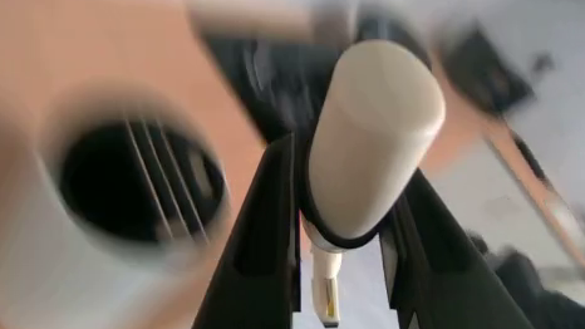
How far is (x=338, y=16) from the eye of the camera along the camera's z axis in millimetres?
1105

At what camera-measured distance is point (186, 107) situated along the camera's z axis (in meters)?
0.682

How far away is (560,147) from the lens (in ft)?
5.636

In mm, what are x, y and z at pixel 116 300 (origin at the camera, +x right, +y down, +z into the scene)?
(-145, 112, 337)

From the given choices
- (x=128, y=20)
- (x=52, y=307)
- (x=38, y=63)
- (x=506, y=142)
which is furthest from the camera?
(x=506, y=142)

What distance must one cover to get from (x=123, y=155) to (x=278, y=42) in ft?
2.494

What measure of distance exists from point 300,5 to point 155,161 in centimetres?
93.3

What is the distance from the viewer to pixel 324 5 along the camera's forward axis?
1090mm

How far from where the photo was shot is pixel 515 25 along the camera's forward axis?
177.2 centimetres

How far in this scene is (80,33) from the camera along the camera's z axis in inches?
24.23

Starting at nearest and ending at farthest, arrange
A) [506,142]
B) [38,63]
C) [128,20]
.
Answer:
[38,63] → [128,20] → [506,142]

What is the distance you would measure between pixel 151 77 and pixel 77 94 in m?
0.138

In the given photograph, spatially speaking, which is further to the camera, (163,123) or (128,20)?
(128,20)

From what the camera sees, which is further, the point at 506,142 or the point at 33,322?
the point at 506,142

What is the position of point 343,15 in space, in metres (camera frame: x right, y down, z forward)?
(0.139, -0.404, 1.110)

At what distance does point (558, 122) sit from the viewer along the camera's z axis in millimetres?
1718

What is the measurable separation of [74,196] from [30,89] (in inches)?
12.48

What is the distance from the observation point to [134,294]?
13.15 inches

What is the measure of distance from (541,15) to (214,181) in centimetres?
189.7

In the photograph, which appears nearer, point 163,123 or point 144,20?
point 163,123

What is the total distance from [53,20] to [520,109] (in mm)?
1819

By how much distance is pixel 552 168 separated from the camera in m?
1.738

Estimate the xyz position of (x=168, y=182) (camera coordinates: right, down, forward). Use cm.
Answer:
(-9.8, 1.5, 32.8)
